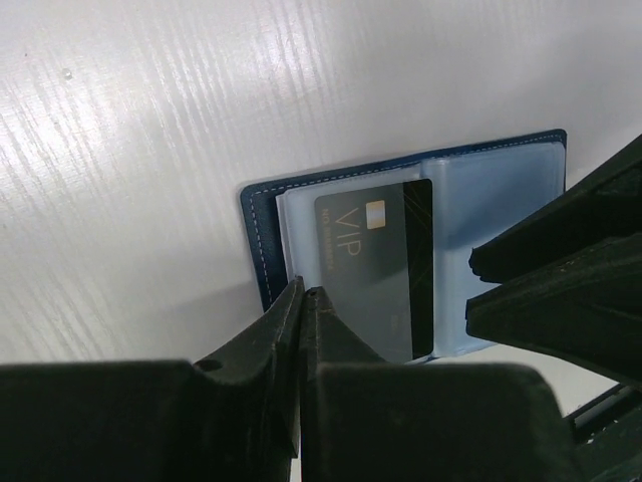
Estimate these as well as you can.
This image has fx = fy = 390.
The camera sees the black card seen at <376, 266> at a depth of 16.2 centimeters.
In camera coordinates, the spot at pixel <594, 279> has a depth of 10.3 centimeters.
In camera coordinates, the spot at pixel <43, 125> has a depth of 12.2 centimeters.
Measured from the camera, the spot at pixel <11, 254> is 12.7 centimeters away.
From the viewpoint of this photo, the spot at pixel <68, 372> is 3.3 centimeters away.
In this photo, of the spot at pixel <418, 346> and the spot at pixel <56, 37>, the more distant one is the spot at pixel <418, 346>.
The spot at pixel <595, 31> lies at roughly 18.5 centimeters from the camera.
